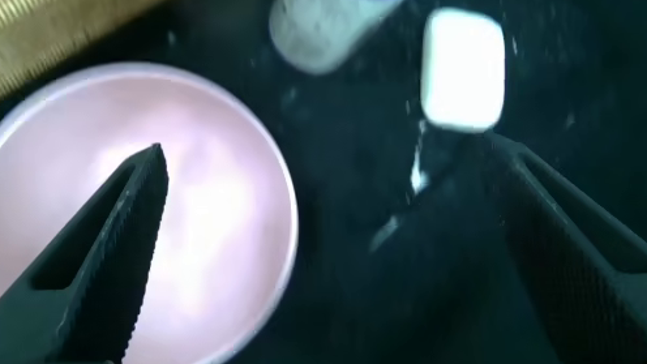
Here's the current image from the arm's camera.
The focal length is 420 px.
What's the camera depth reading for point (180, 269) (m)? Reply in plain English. From the lens, point (180, 269) is about 0.257 m away.
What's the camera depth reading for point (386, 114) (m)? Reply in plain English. From the lens, point (386, 114) is about 0.319 m away.
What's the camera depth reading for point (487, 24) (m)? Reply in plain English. From the lens, point (487, 24) is about 0.331 m away.
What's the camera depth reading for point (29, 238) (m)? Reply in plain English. From the lens, point (29, 238) is about 0.206 m away.
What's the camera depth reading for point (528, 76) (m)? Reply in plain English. From the lens, point (528, 76) is about 0.364 m away.
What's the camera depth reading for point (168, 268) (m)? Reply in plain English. From the lens, point (168, 268) is about 0.255 m away.
